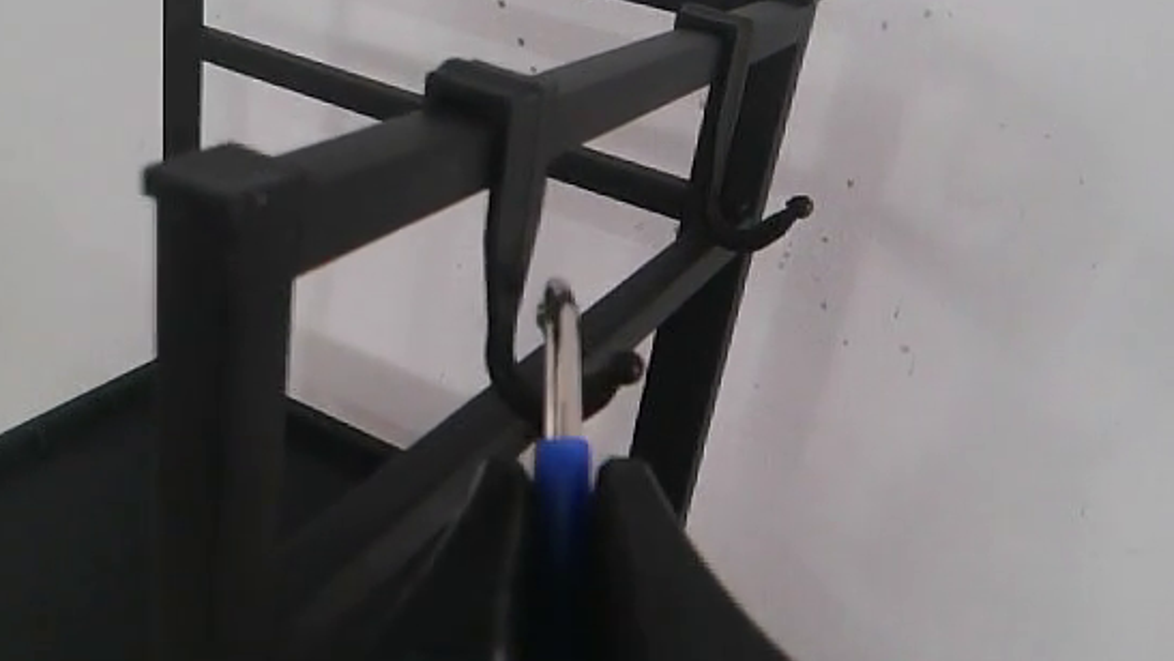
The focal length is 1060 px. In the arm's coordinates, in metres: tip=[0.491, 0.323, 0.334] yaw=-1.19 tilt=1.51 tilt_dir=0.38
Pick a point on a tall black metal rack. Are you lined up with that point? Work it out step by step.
Tall black metal rack: at (219, 430)
Spot straight below the gripper: (562, 536)
Offset right in the image ≈ -0.038 m
Offset up in the image ≈ -0.005 m (measured in the arm's xy plane; from this camera angle, the point appears above the landing spot)
Image right, in the arm's axes = (cos(yaw), sin(yaw)) = (cos(-1.19), sin(-1.19)) = (0.372, -0.928)
Image up, in the arm's axes = (-sin(yaw), cos(yaw)) = (0.928, 0.372)
Move = offset right · image right + offset up · image up = -0.038 · (0.372, -0.928) + (-0.005) · (0.928, 0.372) = (-0.019, 0.033) m
New position = tip + move = (0.491, 0.323) + (-0.019, 0.033) = (0.472, 0.356) m
Length of the move = √((-0.019)² + 0.033²) = 0.038 m
Lined up (within 0.02 m)? 0.038 ≥ 0.02, so no
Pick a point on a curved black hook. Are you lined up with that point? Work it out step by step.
Curved black hook: at (509, 277)
Spot straight below the gripper: (562, 536)
Offset right in the image ≈ -0.010 m
Offset up in the image ≈ 0.040 m
Image right, in the arm's axes = (cos(yaw), sin(yaw)) = (cos(-1.19), sin(-1.19)) = (0.372, -0.928)
Image up, in the arm's axes = (-sin(yaw), cos(yaw)) = (0.928, 0.372)
Move = offset right · image right + offset up · image up = -0.010 · (0.372, -0.928) + 0.040 · (0.928, 0.372) = (0.033, 0.024) m
New position = tip + move = (0.491, 0.323) + (0.033, 0.024) = (0.524, 0.347) m
Length of the move = √(0.033² + 0.024²) = 0.041 m
Lined up (within 0.02 m)? 0.041 ≥ 0.02, so no
